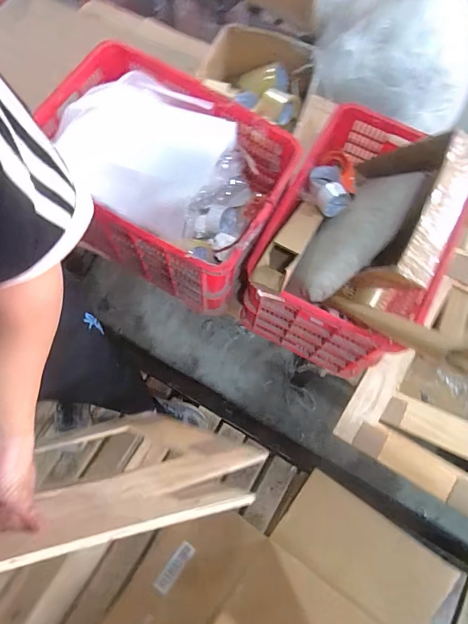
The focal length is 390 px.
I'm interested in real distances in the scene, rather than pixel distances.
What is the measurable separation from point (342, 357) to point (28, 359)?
0.826 metres

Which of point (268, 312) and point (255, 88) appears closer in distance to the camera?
point (268, 312)

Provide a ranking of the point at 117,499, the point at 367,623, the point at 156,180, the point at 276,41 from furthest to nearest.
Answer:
the point at 276,41 > the point at 367,623 > the point at 156,180 > the point at 117,499

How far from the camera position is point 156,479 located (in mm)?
608

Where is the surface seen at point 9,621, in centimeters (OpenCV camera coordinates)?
(-66.7, 92.2, 113.8)

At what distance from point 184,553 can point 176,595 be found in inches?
4.28

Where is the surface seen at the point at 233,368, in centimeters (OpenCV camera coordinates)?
(-0.4, 29.9, 200.8)

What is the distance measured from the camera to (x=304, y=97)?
130.5cm

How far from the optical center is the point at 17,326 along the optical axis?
0.409 m

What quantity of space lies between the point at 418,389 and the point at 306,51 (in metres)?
1.158

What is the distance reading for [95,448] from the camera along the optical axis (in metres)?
1.268

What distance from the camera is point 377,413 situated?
3.807 ft

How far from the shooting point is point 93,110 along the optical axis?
3.201 ft

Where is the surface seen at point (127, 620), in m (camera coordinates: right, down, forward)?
(-0.316, 0.915, 1.127)

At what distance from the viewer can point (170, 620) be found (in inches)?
43.61

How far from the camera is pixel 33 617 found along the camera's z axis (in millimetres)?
1140

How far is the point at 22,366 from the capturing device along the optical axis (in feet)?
1.421

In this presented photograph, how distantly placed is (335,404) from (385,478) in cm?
40.2

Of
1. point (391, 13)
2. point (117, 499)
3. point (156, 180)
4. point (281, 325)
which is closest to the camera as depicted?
point (117, 499)

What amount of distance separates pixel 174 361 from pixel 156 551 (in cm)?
95.5

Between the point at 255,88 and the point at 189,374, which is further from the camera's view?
the point at 189,374

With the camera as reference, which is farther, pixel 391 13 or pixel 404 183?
pixel 391 13

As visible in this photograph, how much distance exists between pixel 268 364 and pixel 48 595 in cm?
125.7
